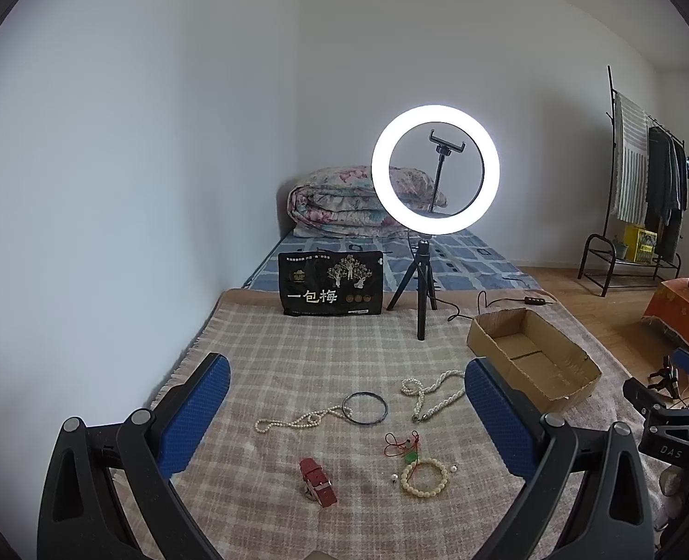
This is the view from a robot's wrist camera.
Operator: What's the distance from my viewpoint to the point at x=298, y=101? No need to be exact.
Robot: 146 centimetres
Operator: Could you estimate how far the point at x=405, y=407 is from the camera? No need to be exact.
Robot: 40 centimetres
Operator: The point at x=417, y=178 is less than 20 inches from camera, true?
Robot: no
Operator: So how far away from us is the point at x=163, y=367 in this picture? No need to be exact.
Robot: 43 centimetres
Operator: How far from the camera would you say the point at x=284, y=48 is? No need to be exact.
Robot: 102 centimetres
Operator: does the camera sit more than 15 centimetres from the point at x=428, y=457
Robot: yes
